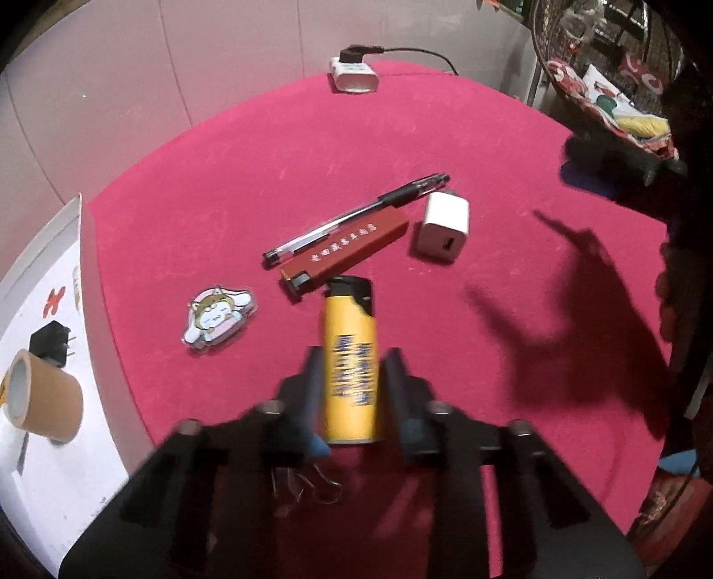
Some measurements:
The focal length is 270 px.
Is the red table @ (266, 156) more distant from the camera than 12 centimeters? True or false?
true
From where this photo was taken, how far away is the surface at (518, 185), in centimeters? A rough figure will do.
20 centimeters
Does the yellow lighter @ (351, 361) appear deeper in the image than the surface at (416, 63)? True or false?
false
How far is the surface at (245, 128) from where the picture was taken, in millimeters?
242 millimeters
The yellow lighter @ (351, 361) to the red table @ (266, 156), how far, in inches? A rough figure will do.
8 inches
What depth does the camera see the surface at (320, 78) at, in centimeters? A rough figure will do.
33 centimeters
